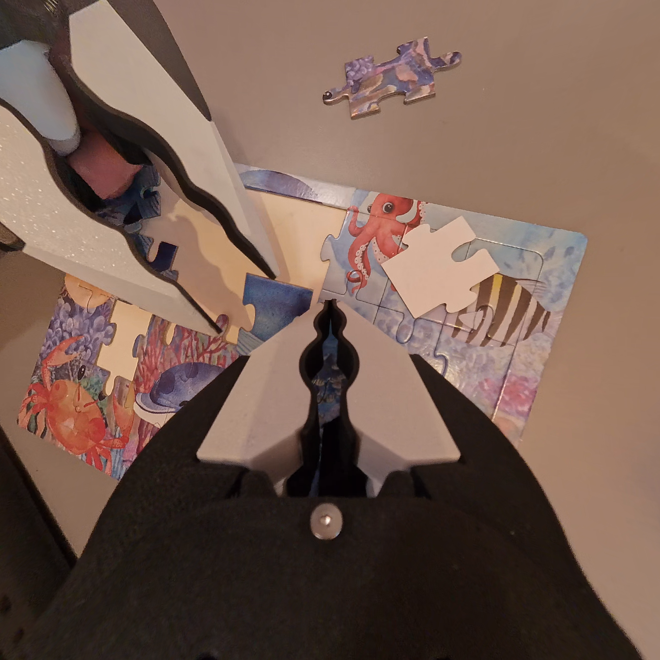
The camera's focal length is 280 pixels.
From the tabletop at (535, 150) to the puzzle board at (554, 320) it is 8.6 centimetres.
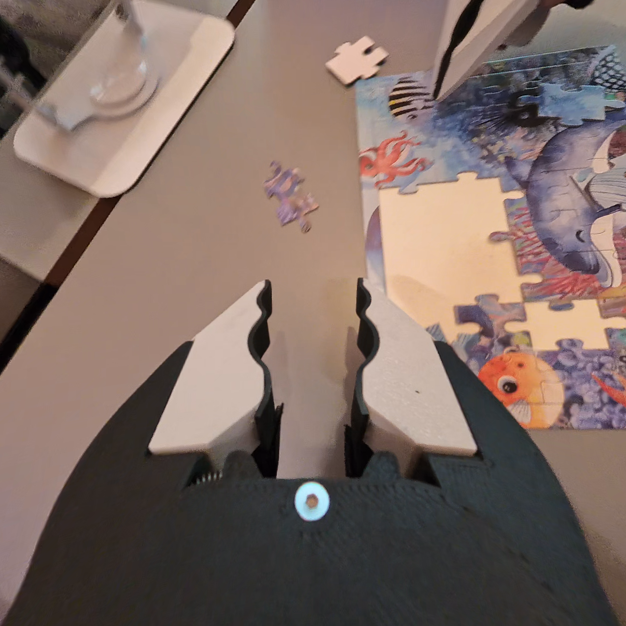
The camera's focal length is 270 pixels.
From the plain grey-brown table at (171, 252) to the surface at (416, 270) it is 20.6 centimetres.
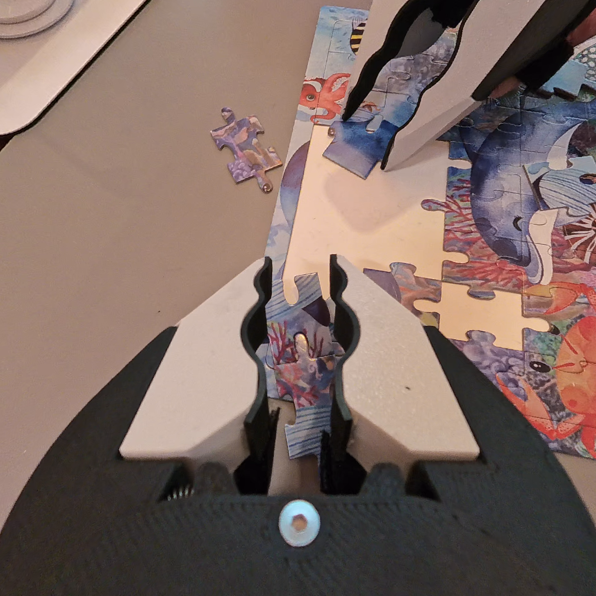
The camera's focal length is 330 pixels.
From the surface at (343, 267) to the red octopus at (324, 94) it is 17.7 centimetres.
